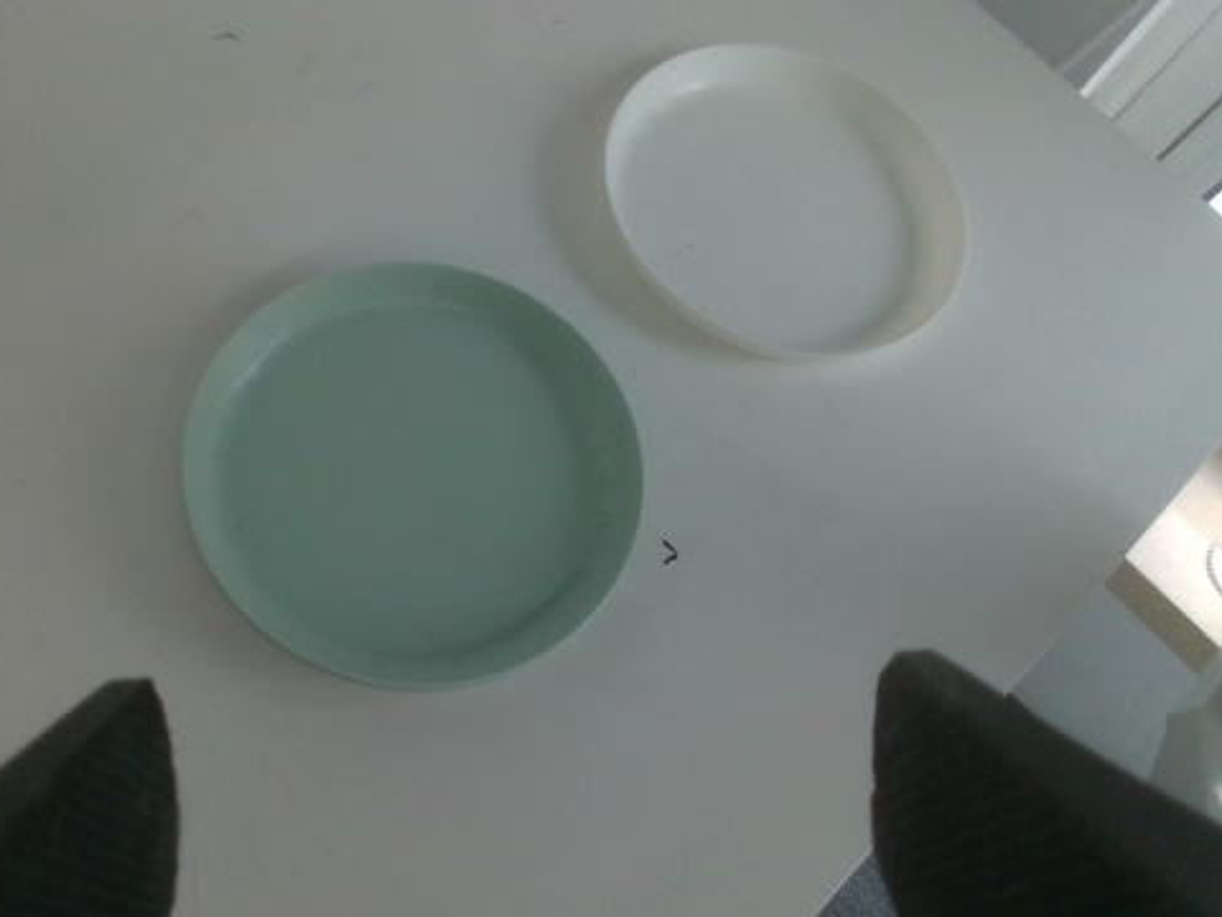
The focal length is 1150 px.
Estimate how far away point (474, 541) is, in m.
0.483
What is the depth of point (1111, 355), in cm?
59.6
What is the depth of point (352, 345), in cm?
52.4
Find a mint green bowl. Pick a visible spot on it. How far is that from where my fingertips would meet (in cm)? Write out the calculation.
Where the fingertips would meet: pixel (531, 759), depth ~ 11.9 cm
Mint green bowl: pixel (411, 449), depth ~ 49.9 cm
Forward = object depth - fingertip depth = 49.9 - 11.9 = 38.0 cm
Right of the fingertips ~ -3.9 cm
Down from the fingertips ~ -3.5 cm
Straight-line distance = sqrt(forward**2 + right**2 + down**2) = sqrt(38.0**2 + (-3.9)**2 + (-3.5)**2) = 38.4 cm
